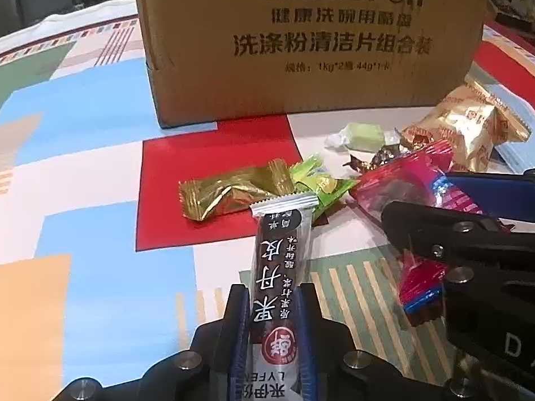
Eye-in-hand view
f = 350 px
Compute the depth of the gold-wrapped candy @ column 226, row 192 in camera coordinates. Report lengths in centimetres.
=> 17.2 cm
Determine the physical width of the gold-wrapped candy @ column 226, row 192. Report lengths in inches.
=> 0.8 in
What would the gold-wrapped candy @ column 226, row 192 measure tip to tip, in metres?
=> 0.059 m
